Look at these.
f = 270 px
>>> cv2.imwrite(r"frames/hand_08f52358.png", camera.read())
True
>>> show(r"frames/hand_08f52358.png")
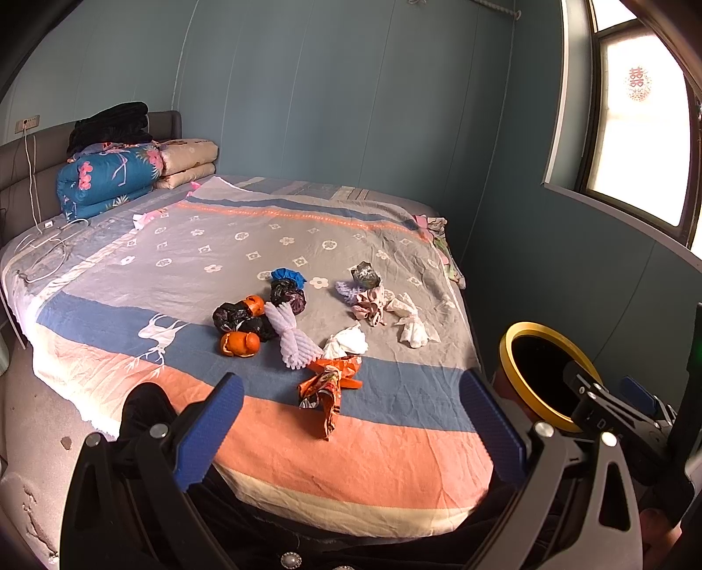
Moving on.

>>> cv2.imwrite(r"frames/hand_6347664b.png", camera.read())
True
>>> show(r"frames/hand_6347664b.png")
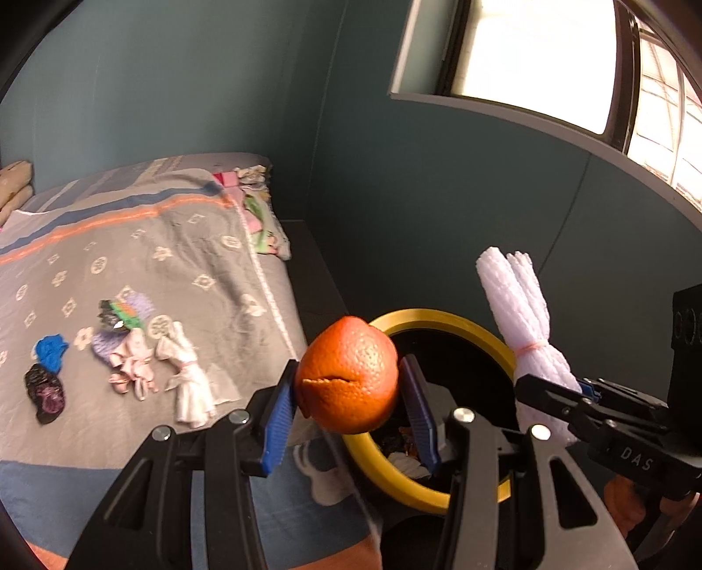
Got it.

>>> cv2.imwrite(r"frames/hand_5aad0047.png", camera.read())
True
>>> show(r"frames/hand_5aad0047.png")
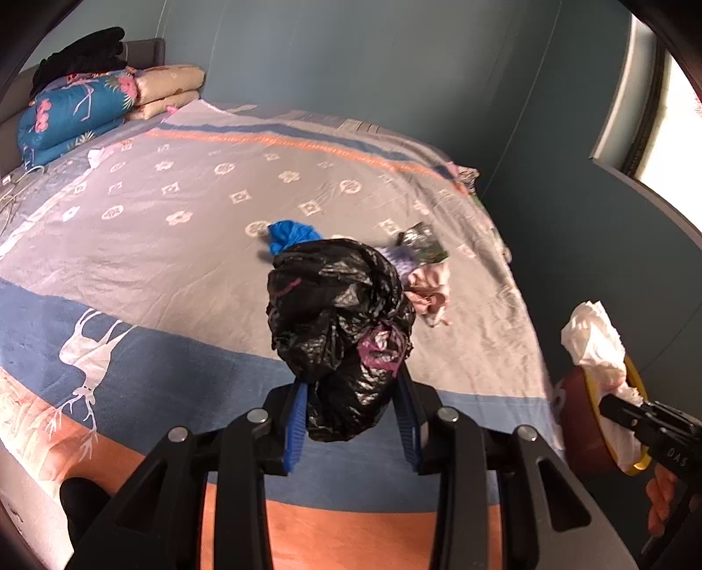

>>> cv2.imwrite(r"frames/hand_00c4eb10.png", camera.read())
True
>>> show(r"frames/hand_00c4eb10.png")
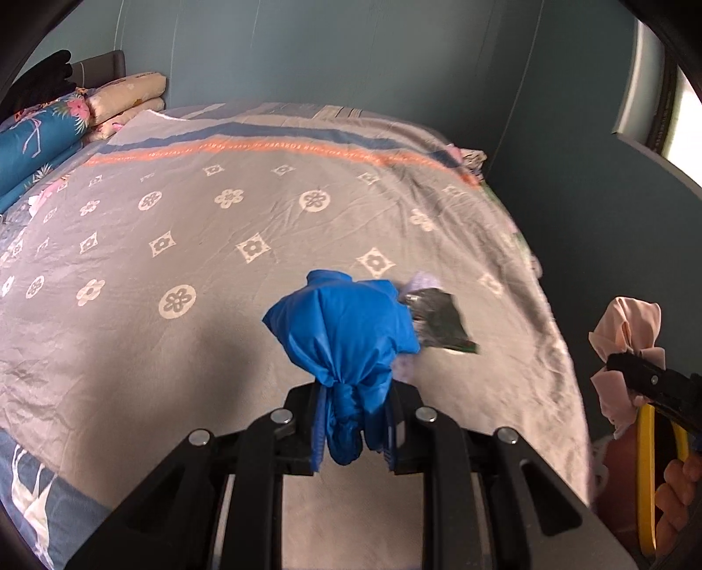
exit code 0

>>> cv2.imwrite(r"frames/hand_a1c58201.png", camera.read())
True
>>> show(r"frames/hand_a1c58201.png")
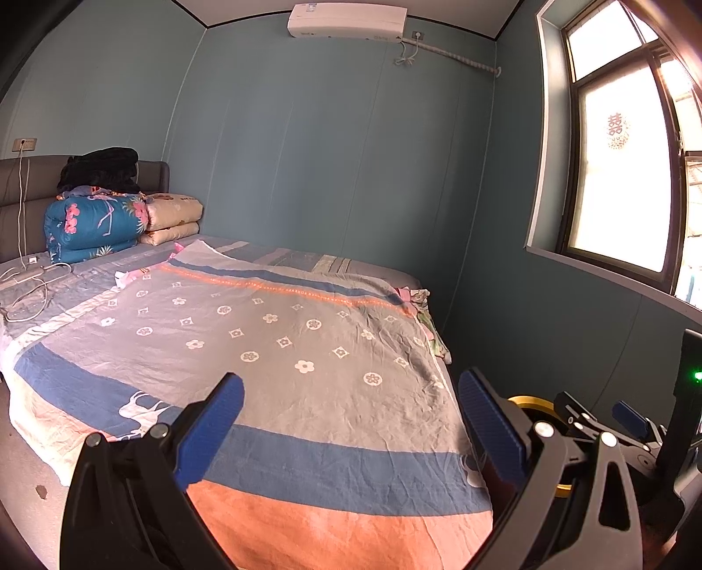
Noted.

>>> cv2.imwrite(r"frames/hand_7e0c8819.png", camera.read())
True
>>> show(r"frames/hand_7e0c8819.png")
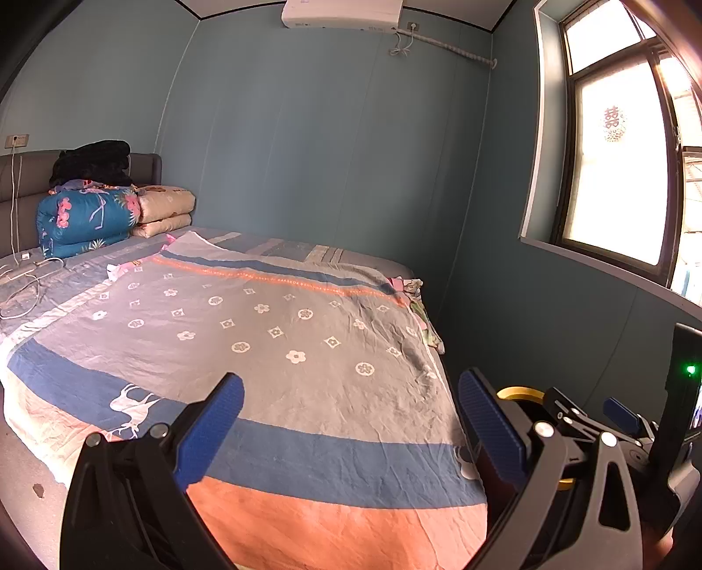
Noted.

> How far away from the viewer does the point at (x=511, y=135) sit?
It's roughly 107.2 centimeters from the lens.
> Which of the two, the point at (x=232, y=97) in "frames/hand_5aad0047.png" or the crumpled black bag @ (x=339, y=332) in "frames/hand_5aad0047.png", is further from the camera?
It's the point at (x=232, y=97) in "frames/hand_5aad0047.png".
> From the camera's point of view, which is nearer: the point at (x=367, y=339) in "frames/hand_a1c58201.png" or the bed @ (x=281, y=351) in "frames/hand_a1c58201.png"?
The bed @ (x=281, y=351) in "frames/hand_a1c58201.png" is nearer the lens.
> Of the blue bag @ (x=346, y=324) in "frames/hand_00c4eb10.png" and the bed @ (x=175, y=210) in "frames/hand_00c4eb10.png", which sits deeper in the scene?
The bed is further.
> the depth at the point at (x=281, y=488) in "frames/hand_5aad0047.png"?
That's 16.5 centimeters.
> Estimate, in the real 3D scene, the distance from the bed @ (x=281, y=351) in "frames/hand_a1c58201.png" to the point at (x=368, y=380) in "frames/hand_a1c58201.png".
Estimated: 22.8 centimeters.
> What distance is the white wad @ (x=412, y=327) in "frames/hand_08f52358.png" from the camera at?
Looks like 51.4 centimeters.
